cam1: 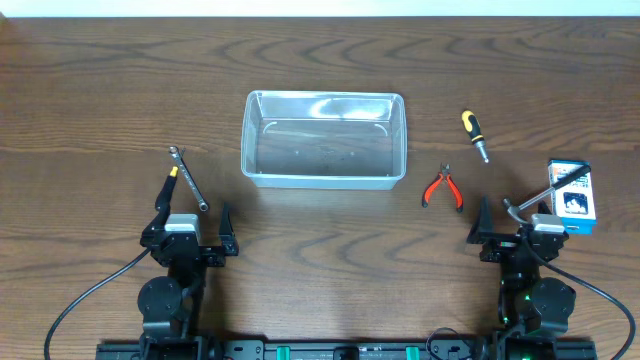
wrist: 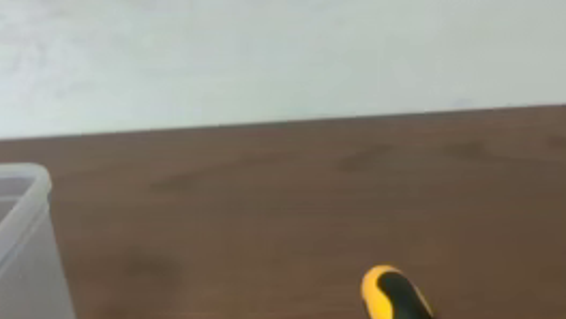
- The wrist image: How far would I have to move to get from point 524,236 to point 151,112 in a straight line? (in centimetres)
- 34.5cm
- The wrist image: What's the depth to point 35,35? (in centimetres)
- 60.8cm
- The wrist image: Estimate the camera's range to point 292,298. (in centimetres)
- 39.7cm
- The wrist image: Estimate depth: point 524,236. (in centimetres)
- 41.9cm
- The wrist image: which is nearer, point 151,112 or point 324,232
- point 324,232
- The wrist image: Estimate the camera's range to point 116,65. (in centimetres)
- 61.3cm
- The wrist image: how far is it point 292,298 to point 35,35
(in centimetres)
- 33.9cm
